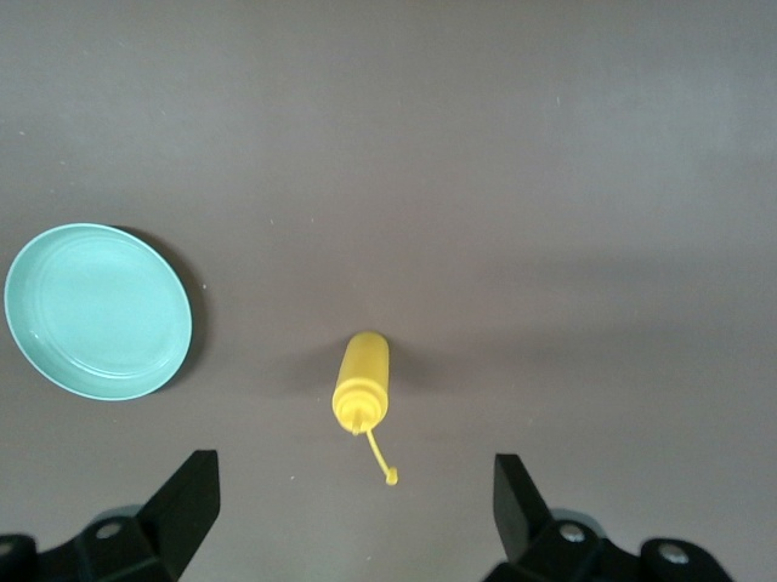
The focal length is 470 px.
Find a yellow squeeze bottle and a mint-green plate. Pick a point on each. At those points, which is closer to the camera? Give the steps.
Yellow squeeze bottle: at (359, 399), depth ≈ 38.3 cm
Mint-green plate: at (98, 312), depth ≈ 51.8 cm
Compare the depths: 38.3 < 51.8
Answer: yellow squeeze bottle
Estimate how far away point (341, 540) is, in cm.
59.8
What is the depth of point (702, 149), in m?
0.473
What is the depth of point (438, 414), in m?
0.549
